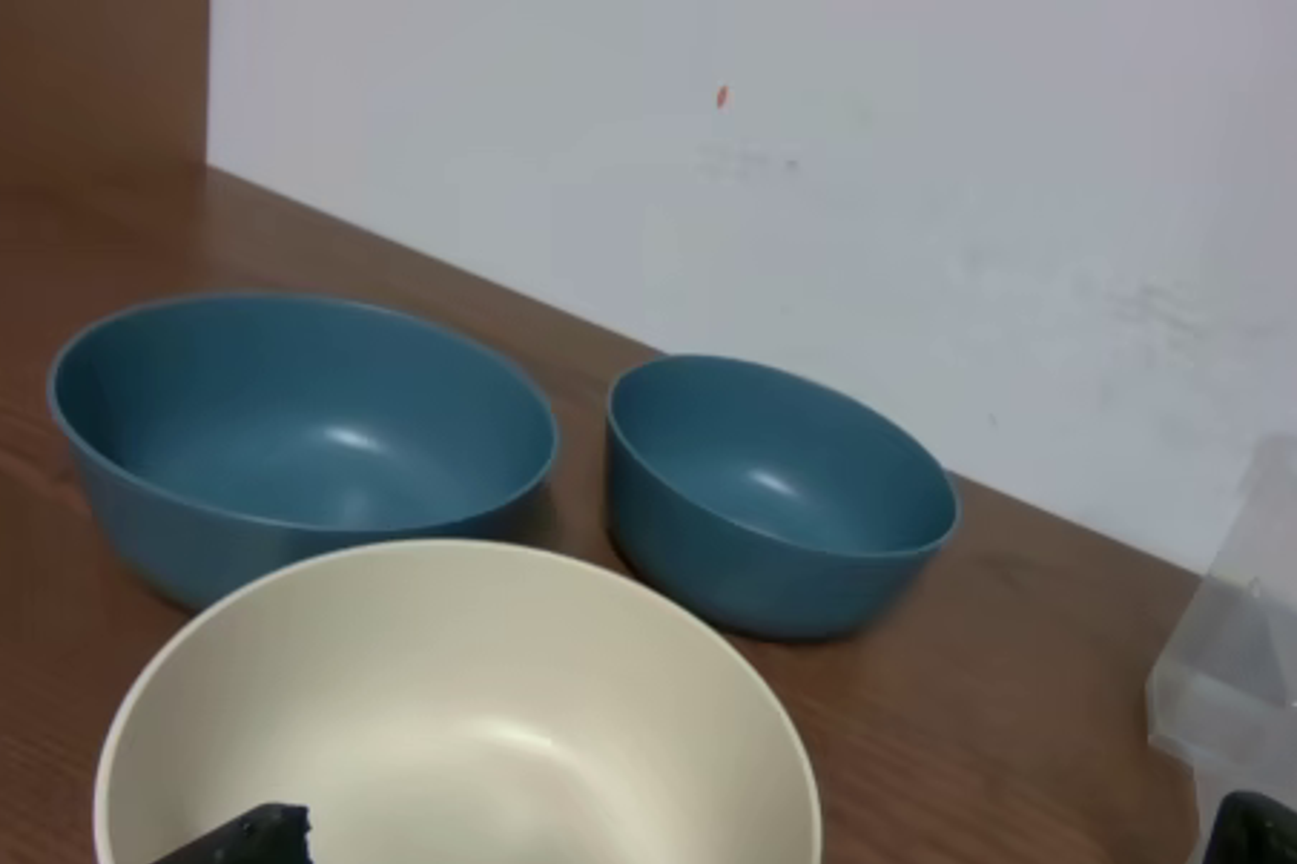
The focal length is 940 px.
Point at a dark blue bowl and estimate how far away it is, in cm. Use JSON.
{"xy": [296, 429], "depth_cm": 41.0}
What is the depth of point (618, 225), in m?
0.618
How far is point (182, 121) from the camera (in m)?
0.644
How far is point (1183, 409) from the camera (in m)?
0.571
